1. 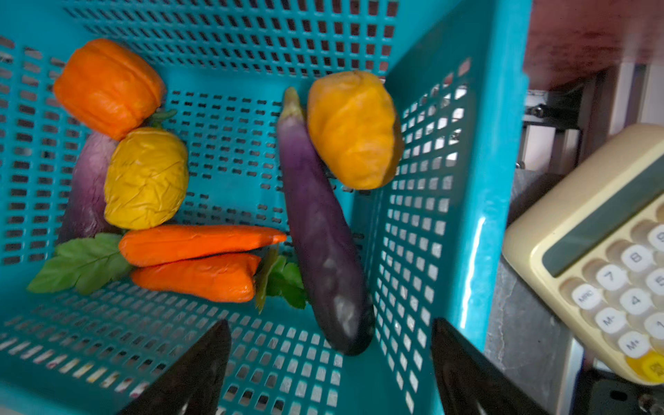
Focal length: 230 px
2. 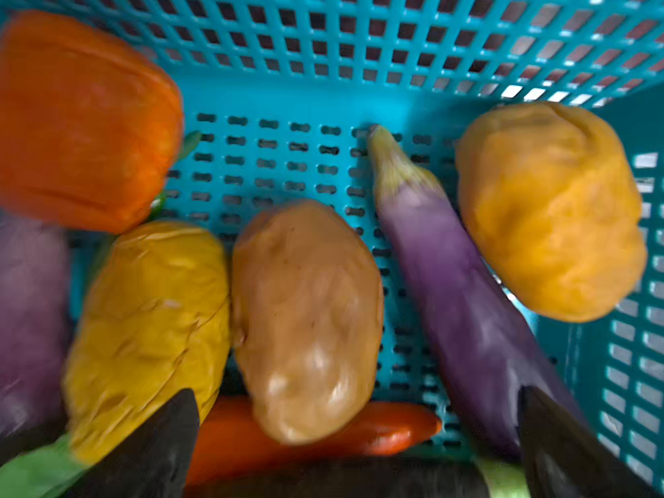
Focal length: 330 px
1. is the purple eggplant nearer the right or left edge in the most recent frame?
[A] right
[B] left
[A]
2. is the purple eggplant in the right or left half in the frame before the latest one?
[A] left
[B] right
[A]
